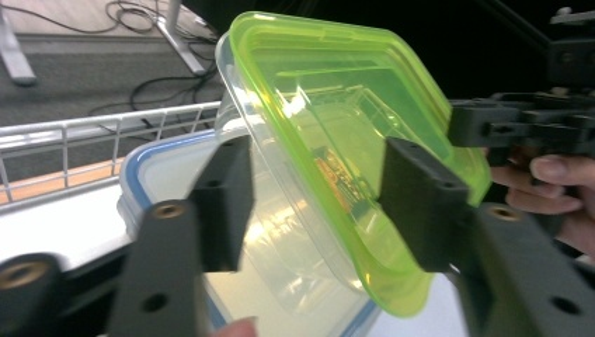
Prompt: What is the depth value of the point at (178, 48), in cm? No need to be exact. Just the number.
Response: 182

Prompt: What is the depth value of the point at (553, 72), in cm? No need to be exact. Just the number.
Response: 24

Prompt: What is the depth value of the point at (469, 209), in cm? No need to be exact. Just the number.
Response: 8

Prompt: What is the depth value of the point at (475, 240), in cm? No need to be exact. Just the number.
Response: 7

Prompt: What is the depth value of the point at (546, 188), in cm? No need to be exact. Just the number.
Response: 20

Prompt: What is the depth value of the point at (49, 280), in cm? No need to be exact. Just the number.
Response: 6

